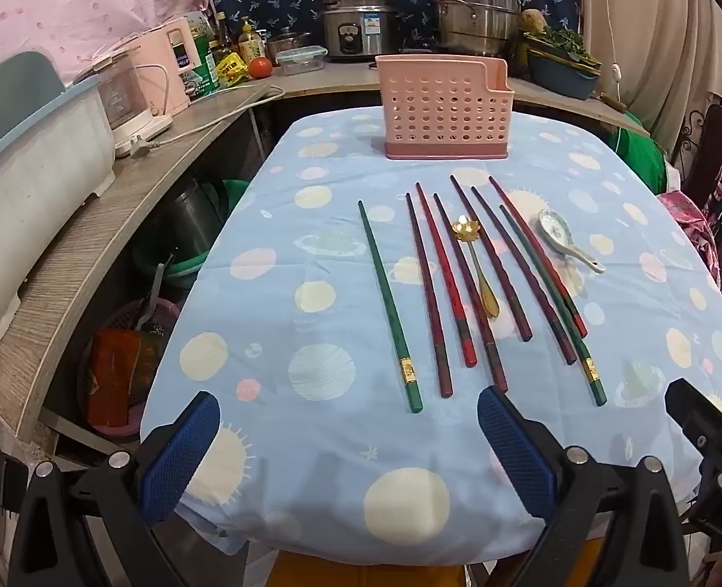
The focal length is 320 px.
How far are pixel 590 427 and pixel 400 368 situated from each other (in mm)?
155

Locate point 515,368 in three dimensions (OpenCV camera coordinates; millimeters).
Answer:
(115, 55, 210)

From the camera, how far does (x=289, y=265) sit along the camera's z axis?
0.29m

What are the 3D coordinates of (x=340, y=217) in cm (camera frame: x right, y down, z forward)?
(-2.2, -8.3, 33.6)

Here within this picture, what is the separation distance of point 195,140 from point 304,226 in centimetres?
26.4

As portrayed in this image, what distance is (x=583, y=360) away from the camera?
0.663ft

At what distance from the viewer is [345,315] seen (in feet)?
0.83

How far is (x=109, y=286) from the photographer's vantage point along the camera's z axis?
53.0 centimetres

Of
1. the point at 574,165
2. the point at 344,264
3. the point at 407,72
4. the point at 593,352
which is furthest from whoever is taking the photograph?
the point at 574,165

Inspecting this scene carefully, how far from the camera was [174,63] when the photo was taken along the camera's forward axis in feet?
1.64

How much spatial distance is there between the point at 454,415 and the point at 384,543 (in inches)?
3.78

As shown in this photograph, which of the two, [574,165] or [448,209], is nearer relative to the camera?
[448,209]

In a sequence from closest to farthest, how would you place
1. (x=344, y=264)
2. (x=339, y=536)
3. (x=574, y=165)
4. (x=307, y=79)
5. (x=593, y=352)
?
1. (x=339, y=536)
2. (x=593, y=352)
3. (x=344, y=264)
4. (x=574, y=165)
5. (x=307, y=79)

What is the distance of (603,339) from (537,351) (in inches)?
2.84

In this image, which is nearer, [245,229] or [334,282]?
[334,282]

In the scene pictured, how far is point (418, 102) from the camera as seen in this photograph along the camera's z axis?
1.147 feet

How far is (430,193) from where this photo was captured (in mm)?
353

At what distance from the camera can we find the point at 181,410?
8.17 inches

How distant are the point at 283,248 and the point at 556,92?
0.88 m

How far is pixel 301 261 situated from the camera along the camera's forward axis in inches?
11.71

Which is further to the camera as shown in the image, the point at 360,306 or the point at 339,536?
the point at 360,306

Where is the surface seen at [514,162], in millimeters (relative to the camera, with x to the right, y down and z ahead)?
(225, -190, 392)

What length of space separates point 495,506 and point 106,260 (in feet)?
1.29
